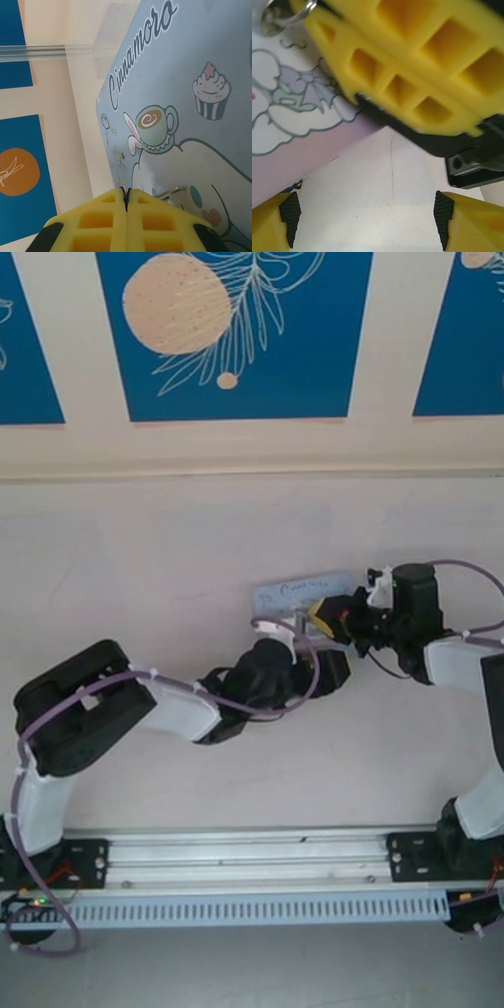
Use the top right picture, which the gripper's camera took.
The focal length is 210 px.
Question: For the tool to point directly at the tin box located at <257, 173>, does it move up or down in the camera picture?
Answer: Up.

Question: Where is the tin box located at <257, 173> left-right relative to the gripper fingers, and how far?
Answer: 2.4 cm to the left.

